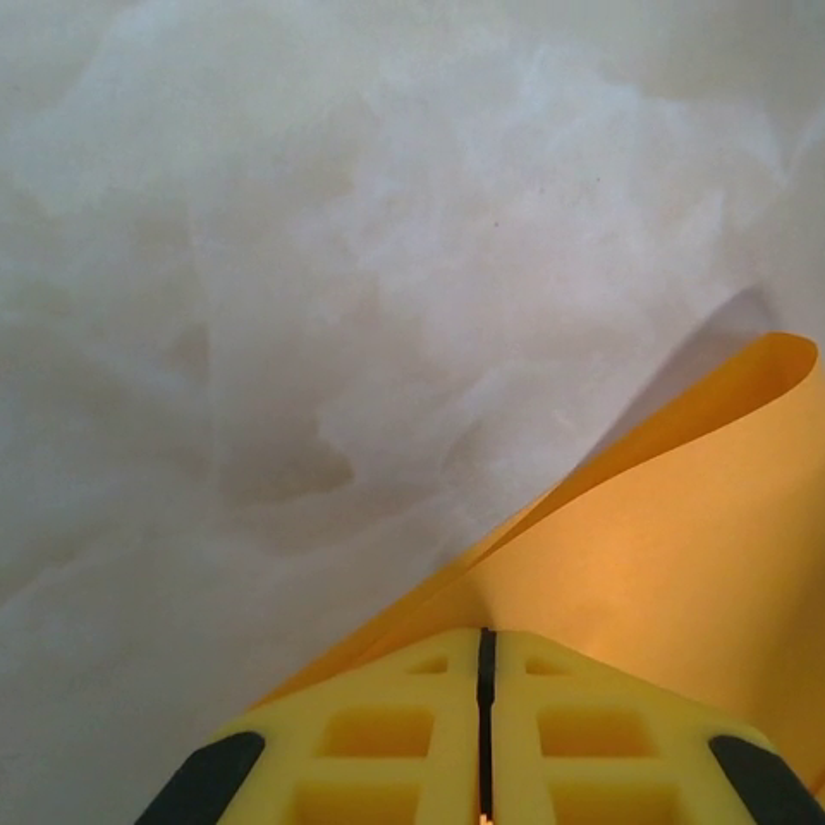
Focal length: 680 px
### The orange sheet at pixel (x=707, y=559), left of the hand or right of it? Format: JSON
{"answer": "right"}

